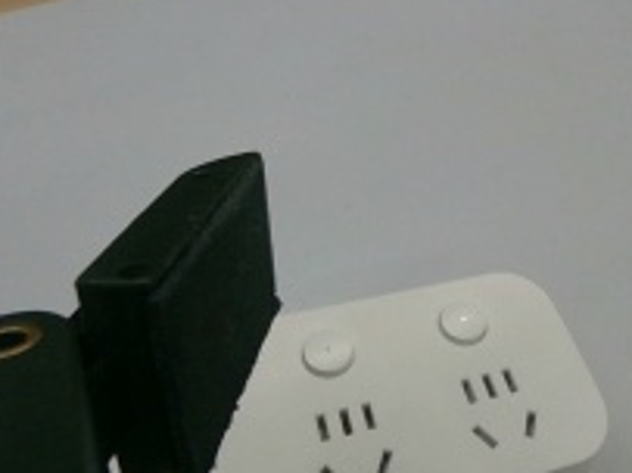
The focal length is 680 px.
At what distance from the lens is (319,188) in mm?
290

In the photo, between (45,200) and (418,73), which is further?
(418,73)

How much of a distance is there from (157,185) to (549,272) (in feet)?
0.539

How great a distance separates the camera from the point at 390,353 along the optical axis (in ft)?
0.648

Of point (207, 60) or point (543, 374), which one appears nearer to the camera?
point (543, 374)

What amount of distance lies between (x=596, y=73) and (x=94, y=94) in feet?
0.825

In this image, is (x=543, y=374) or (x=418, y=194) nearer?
(x=543, y=374)

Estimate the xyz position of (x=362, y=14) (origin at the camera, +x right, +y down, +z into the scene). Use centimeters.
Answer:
(2.7, -12.7, 38.3)

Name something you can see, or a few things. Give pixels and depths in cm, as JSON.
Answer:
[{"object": "round white button", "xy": [328, 353], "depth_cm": 19.7}, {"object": "strip", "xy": [406, 430], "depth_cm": 18.1}]

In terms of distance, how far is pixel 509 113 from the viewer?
32.0cm

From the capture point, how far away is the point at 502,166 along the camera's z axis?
0.295 metres

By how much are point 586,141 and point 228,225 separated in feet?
0.846

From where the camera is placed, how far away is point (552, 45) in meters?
0.360

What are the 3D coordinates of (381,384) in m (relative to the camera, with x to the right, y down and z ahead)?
(0.019, 0.042, 0.191)

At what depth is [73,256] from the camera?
270 millimetres

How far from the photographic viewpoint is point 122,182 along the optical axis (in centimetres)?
29.6

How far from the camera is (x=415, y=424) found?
0.599ft

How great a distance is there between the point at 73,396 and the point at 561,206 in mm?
247
